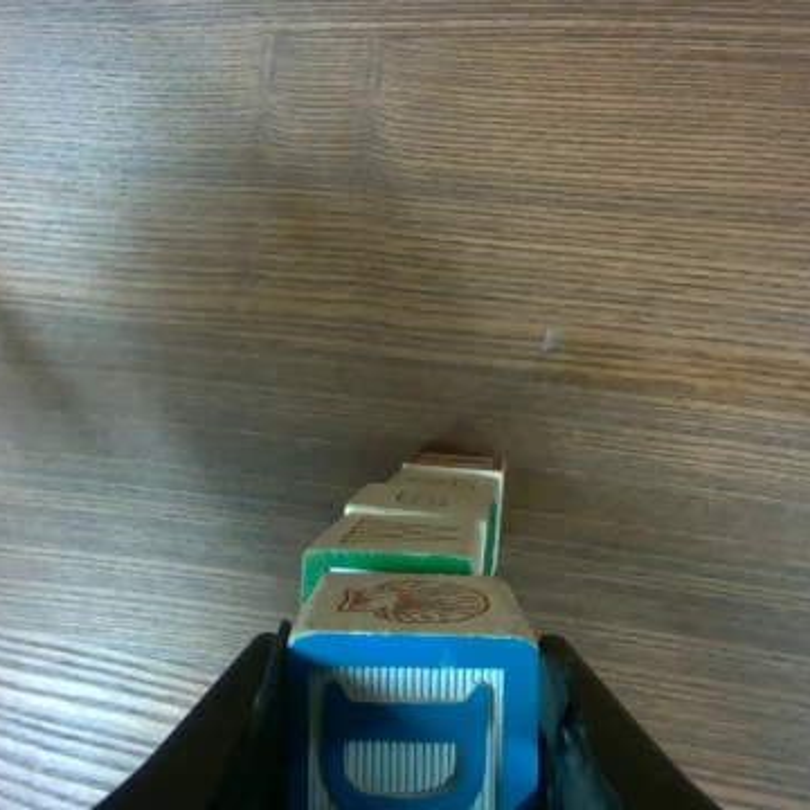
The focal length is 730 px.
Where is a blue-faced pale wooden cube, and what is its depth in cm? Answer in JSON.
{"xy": [412, 662], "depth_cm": 8.0}
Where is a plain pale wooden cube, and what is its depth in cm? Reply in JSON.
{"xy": [372, 543], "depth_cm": 12.4}
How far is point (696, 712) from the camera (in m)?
0.235
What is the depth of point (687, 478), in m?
0.232
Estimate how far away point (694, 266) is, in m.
0.229
